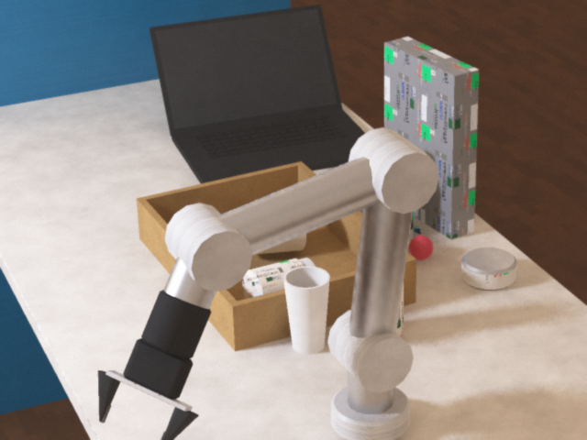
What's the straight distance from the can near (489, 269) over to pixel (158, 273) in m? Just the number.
0.52
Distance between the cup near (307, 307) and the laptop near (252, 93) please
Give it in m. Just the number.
0.87
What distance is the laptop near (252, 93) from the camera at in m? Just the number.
2.92
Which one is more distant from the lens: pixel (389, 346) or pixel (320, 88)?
pixel (320, 88)
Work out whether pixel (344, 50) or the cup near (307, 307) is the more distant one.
pixel (344, 50)
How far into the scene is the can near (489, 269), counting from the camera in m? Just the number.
2.32
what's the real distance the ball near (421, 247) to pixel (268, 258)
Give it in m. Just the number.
0.25
